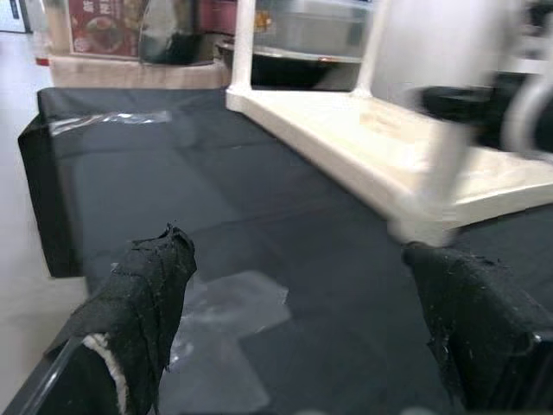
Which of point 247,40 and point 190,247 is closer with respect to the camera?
point 190,247

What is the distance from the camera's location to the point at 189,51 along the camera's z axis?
1027mm

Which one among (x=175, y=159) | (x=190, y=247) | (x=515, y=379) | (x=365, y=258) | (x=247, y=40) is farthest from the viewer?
(x=247, y=40)

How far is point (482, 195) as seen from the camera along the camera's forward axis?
360 mm

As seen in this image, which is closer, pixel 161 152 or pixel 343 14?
pixel 161 152

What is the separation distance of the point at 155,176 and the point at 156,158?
0.158ft

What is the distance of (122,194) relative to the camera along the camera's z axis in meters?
0.33

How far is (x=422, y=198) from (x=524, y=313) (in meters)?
0.28

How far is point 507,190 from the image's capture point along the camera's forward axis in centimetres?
37.9

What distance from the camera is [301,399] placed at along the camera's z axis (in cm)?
17.4

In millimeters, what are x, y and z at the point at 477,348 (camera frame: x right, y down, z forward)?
(40, 28, 70)

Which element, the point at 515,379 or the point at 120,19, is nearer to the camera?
the point at 515,379

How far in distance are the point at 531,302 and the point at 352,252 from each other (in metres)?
0.23

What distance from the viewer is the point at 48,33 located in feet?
2.87

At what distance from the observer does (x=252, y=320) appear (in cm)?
21.5

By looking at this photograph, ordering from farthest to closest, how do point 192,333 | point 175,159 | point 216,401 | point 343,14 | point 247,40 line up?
point 343,14, point 247,40, point 175,159, point 192,333, point 216,401

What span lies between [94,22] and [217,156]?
0.73 m

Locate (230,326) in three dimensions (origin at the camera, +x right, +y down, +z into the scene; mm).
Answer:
(-29, 70, 209)

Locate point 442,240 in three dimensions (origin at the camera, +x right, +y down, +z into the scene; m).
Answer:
(0.151, 0.029, 0.321)

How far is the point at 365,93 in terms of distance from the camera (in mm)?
789

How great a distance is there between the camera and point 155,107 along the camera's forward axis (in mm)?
585

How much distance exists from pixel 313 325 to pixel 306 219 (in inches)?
5.15

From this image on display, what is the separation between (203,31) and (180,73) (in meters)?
0.15
